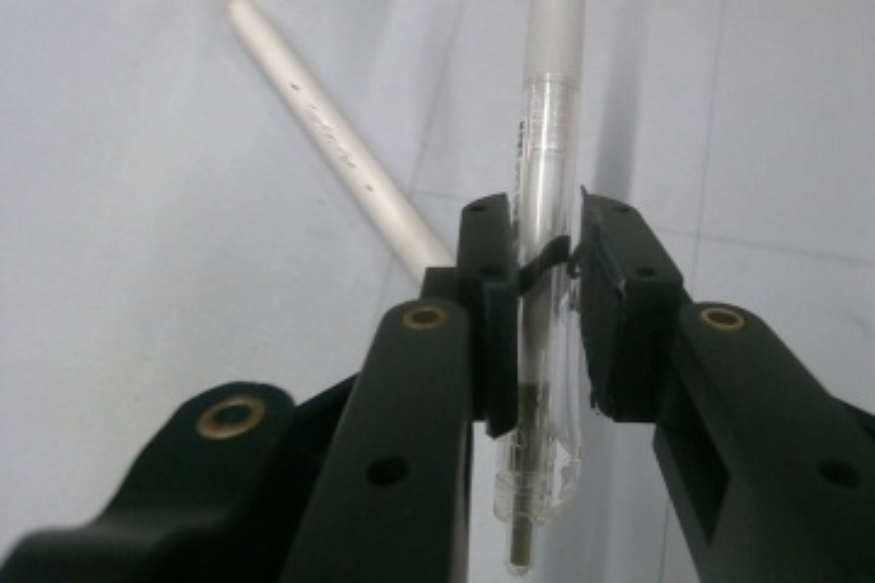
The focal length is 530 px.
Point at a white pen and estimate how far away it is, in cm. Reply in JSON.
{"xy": [331, 146], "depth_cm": 17.8}
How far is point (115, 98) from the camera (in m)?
0.194
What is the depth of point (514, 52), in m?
0.185
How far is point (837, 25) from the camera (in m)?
0.177
